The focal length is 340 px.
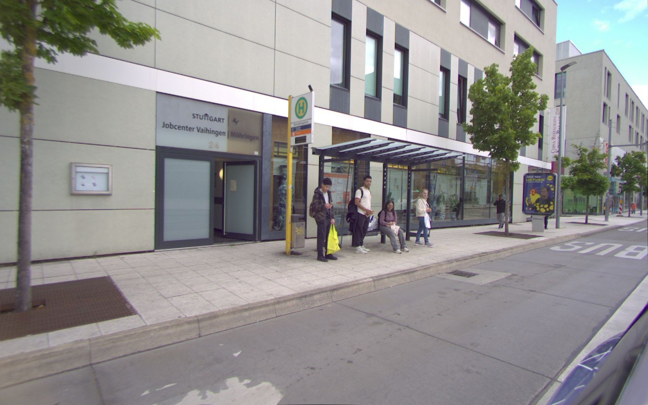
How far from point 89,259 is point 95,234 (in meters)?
0.47

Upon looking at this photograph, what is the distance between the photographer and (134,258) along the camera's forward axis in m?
6.67

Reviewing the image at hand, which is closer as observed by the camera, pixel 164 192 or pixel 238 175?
pixel 164 192

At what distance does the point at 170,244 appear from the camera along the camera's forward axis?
7.56 metres

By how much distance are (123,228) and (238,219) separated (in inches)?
115

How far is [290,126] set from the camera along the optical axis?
7302 mm

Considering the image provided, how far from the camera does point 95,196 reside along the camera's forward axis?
6605mm

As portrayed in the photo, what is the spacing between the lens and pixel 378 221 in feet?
28.7

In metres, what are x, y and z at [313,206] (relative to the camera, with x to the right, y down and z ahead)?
(-0.14, 0.16, 6.97)

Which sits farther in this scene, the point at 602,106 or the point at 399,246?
the point at 602,106

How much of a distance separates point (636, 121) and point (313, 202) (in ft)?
196

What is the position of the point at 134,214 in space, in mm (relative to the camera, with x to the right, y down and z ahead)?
(-3900, 328, 7037)

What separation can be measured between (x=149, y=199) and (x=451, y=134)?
12751mm

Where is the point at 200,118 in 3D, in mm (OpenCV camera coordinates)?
(-2798, -1809, 7906)

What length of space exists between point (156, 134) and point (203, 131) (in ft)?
3.35

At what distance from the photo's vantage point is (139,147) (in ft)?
23.2

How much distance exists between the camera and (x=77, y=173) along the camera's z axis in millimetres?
6401

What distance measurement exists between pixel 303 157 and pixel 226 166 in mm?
2305

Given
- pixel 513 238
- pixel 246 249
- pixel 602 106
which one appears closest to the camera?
pixel 246 249

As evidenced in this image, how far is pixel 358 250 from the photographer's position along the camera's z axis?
7.95 metres

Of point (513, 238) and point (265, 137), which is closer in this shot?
point (265, 137)

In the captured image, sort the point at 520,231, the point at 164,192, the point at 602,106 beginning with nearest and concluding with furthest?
1. the point at 164,192
2. the point at 520,231
3. the point at 602,106

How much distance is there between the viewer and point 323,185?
694 centimetres
